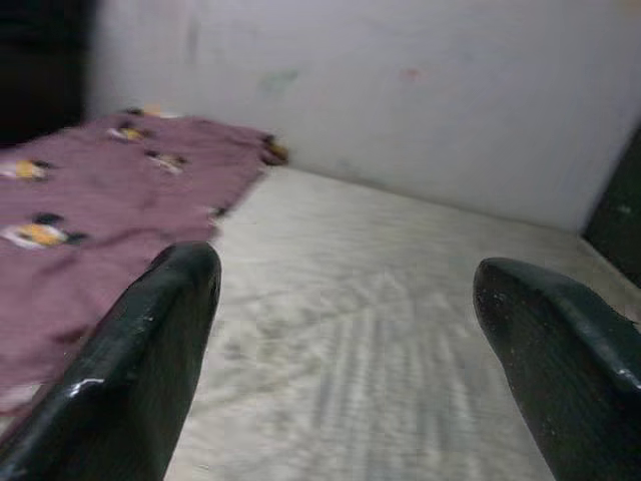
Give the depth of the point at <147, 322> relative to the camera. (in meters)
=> 0.065 m, roughly.
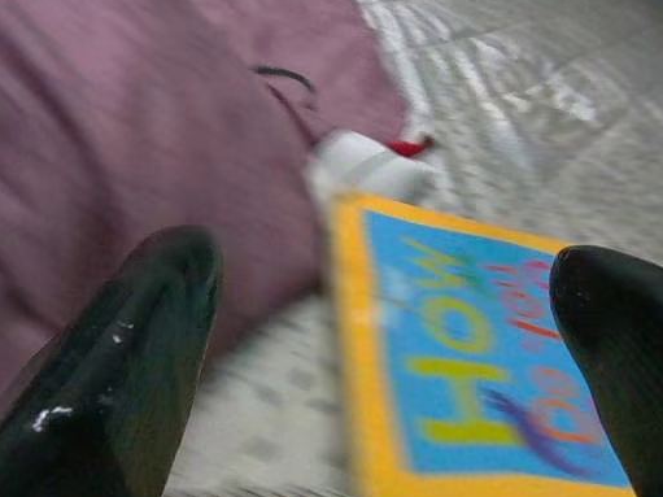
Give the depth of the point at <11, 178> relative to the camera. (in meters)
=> 0.124 m, roughly.
